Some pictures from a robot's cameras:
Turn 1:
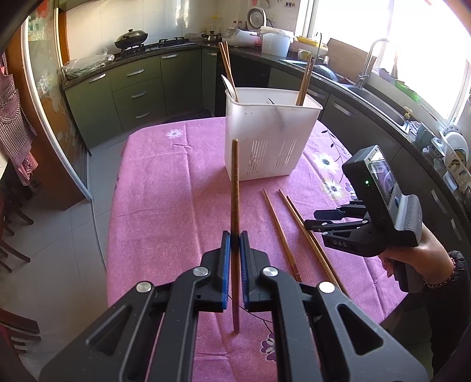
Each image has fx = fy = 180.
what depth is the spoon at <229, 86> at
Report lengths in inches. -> 8.4 inches.
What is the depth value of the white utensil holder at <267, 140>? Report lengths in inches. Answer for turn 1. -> 10.4 inches.
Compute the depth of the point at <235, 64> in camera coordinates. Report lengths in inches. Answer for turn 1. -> 42.0 inches.
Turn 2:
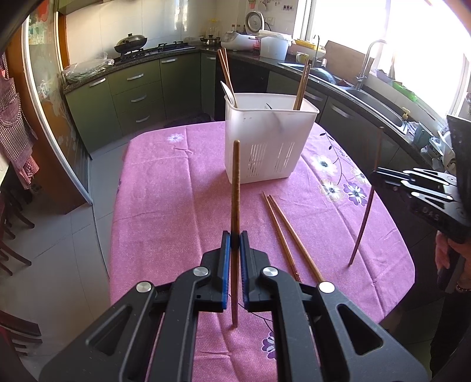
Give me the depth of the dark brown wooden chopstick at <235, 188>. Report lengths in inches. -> 5.2 inches.
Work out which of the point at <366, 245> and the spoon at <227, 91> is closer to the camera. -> The spoon at <227, 91>.
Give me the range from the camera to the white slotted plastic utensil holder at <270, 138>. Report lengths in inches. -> 10.4 inches.
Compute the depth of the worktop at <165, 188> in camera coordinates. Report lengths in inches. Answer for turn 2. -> 12.8 inches.
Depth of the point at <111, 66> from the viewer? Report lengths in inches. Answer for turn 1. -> 36.0 inches.
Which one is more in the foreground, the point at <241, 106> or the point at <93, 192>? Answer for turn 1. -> The point at <241, 106>.
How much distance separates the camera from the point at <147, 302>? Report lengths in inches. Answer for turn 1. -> 2.3 inches.
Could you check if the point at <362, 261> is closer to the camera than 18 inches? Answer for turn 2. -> Yes.
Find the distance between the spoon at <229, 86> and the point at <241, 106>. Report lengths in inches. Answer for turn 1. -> 1.6 inches.
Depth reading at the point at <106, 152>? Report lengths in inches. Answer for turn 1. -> 54.8 inches.
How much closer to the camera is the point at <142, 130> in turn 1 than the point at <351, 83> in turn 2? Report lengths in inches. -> 17.3 inches.
